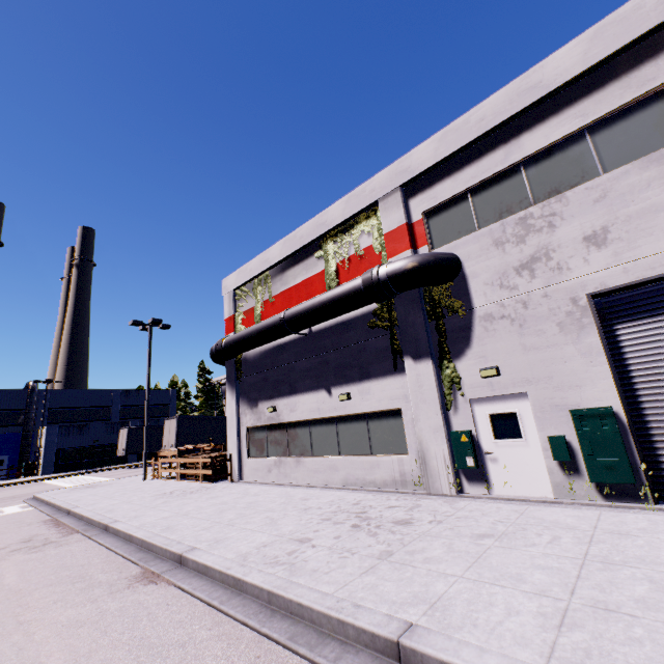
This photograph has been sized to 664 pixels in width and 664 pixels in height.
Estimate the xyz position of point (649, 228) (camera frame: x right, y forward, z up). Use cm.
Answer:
(694, 724, 225)

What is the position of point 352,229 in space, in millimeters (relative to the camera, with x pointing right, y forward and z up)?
(806, 13227, 4071)

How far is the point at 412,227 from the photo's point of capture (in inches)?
448

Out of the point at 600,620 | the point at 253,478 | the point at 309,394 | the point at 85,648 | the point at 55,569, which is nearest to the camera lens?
the point at 600,620

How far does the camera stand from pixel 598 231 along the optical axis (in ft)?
25.8

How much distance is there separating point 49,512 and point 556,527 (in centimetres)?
1831

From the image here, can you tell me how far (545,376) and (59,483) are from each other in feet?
113

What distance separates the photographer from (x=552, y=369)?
26.7 ft

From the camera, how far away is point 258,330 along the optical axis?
577 inches

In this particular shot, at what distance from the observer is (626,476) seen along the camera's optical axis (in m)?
6.88

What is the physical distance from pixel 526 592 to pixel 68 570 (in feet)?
28.9

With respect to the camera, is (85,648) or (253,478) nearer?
(85,648)

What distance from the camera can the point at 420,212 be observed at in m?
11.2

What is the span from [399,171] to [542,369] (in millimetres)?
7967

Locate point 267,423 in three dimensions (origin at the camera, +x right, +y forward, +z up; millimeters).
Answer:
(-3026, 15492, -4285)

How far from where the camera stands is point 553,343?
820cm

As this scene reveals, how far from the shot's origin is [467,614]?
12.0ft

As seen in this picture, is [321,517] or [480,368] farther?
[480,368]

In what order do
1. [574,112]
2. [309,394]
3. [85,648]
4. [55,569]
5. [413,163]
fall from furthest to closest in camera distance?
[309,394], [413,163], [574,112], [55,569], [85,648]

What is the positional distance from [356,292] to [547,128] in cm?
681

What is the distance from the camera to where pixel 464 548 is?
540 centimetres

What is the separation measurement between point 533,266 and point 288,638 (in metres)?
9.22

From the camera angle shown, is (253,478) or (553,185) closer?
(553,185)
